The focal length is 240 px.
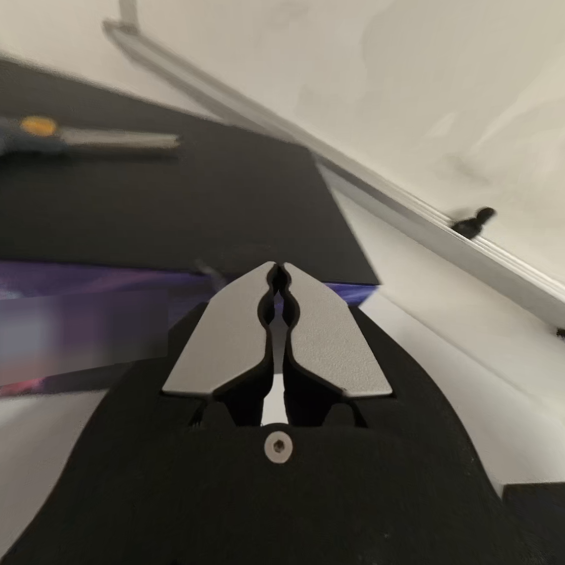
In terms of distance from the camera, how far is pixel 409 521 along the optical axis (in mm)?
40

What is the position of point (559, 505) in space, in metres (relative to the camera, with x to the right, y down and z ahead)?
(0.325, 0.262, 0.278)

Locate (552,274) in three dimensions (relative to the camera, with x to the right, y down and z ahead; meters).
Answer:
(0.433, -0.012, 0.380)

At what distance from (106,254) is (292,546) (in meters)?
0.157

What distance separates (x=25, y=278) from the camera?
5.13 inches

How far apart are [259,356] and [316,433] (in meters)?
0.027

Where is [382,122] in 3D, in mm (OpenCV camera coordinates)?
(168, -269, 399)

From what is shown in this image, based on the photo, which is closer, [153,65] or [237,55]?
[237,55]

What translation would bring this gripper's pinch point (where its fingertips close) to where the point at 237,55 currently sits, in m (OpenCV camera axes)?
(-0.088, -0.439, 0.326)

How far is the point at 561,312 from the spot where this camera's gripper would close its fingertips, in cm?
47.6

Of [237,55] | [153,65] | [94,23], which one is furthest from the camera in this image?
[94,23]

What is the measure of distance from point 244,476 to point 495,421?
575 millimetres

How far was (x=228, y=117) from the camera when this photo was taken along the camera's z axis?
51.9 cm

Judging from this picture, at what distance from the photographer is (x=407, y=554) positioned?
3.7 centimetres

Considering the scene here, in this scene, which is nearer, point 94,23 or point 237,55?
point 237,55

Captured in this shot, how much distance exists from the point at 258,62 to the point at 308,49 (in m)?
0.107

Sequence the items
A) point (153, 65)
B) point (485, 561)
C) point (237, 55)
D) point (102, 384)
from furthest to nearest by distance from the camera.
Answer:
1. point (153, 65)
2. point (237, 55)
3. point (102, 384)
4. point (485, 561)

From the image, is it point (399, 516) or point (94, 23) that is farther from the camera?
point (94, 23)

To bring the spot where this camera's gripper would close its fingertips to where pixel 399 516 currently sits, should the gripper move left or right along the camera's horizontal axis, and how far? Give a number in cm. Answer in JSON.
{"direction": "right", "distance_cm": 2.2}

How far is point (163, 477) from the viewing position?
44 millimetres

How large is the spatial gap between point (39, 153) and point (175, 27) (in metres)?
0.563

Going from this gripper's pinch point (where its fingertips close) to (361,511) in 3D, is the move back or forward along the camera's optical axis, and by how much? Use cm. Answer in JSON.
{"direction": "back", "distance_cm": 10.2}

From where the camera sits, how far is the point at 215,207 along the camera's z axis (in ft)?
0.649

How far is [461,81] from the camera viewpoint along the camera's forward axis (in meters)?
0.327

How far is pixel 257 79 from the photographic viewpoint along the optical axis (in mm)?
470

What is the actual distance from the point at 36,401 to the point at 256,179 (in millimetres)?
330

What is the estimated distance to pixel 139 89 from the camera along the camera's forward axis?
62.9 cm
